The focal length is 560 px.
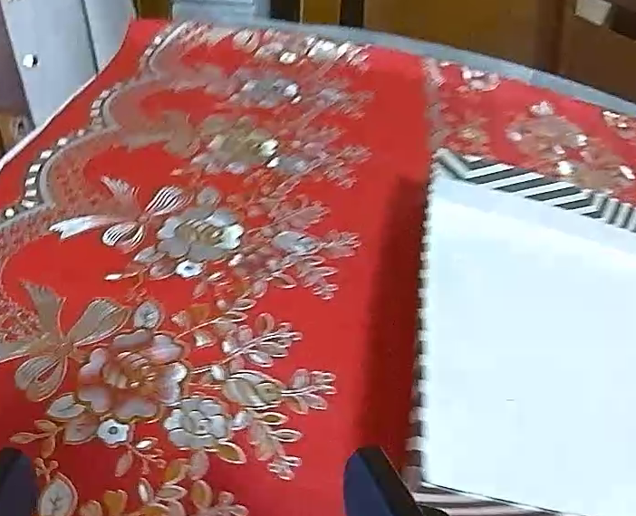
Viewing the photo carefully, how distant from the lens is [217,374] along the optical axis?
0.24m

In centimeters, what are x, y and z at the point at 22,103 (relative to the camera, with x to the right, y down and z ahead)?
(-51.3, -29.1, 87.1)

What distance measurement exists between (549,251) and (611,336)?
0.229 feet

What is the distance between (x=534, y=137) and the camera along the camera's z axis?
470 mm

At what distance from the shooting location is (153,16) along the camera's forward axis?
1.09 metres

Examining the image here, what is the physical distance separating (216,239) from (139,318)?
0.07 m

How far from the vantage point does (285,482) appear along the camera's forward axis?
0.682ft

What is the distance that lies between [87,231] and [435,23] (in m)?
0.87

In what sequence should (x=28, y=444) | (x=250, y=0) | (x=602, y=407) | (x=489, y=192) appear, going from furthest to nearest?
(x=250, y=0) → (x=489, y=192) → (x=602, y=407) → (x=28, y=444)

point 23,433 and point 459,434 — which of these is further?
point 459,434

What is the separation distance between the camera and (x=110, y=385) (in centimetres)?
22.9

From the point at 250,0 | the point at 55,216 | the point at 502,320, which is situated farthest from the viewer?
the point at 250,0

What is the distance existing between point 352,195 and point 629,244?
19.0 cm

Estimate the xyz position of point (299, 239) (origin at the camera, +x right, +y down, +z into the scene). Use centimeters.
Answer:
(-1.0, -1.1, 31.9)

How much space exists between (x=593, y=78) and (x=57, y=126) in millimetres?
895

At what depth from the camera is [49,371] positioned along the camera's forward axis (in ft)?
0.75

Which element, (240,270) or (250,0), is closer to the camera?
(240,270)

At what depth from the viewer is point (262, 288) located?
286 millimetres

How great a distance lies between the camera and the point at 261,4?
1111mm

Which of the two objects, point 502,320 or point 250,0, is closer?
point 502,320

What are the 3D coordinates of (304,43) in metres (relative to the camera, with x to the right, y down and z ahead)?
(-0.005, -0.215, 0.531)

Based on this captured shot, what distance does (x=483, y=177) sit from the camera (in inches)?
13.64

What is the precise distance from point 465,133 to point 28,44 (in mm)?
733
